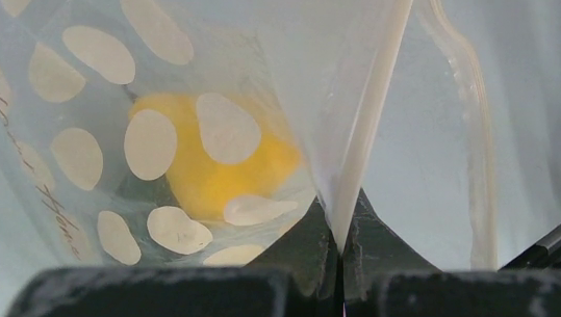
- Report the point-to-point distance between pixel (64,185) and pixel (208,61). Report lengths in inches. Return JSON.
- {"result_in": 4.5}
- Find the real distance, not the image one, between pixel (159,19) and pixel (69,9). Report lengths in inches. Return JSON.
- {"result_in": 1.9}
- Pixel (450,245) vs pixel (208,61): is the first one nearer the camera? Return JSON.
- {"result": false}
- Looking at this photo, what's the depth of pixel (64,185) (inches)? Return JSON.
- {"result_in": 11.3}
